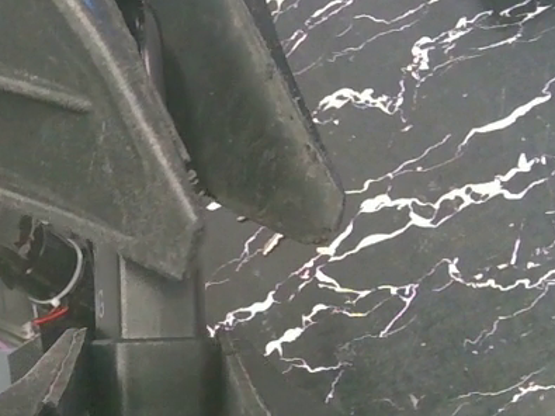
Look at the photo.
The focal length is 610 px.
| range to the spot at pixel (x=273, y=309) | 44.3 cm |
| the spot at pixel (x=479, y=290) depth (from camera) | 39.7 cm |
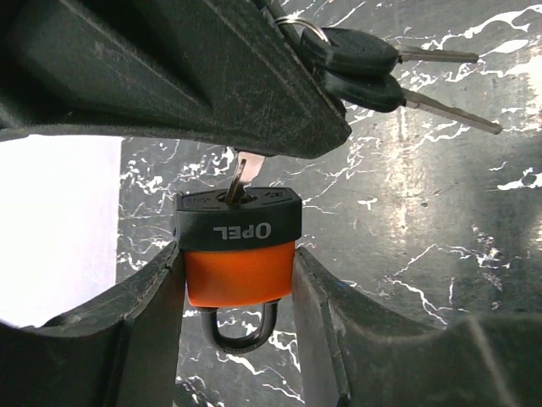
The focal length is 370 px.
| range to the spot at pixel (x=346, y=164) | 29.9 cm |
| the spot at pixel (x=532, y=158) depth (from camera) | 20.7 cm |
